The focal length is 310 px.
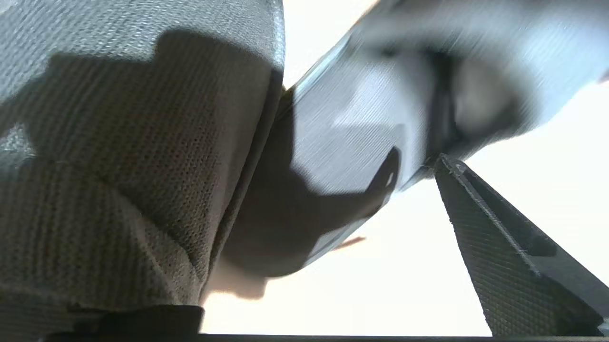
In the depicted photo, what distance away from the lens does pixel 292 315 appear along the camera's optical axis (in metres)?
0.204

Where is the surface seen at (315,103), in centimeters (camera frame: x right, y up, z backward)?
(0.4, 2.8, -12.7)

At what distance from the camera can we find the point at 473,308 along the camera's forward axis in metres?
0.236

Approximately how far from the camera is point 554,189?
0.206 m

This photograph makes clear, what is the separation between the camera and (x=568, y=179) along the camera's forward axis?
205 millimetres

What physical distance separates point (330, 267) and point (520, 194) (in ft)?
0.444

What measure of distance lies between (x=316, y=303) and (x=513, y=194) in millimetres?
150

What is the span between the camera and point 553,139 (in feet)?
0.625

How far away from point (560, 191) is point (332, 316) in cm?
17.9

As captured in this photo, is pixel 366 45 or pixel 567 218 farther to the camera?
pixel 567 218

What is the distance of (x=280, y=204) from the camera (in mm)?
138

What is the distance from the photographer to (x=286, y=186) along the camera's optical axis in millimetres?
135

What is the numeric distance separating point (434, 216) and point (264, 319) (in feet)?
0.424

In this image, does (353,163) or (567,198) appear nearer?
(353,163)

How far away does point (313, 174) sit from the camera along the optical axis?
13.5 cm

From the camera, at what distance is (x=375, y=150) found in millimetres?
135

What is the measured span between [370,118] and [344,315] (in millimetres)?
149

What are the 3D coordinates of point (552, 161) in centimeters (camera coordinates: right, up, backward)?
(16.0, 0.6, -19.6)

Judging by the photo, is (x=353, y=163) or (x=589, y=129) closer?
(x=353, y=163)

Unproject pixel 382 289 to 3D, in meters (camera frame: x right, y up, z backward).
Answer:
(0.053, -0.082, -0.210)

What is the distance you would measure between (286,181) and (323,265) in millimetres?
83
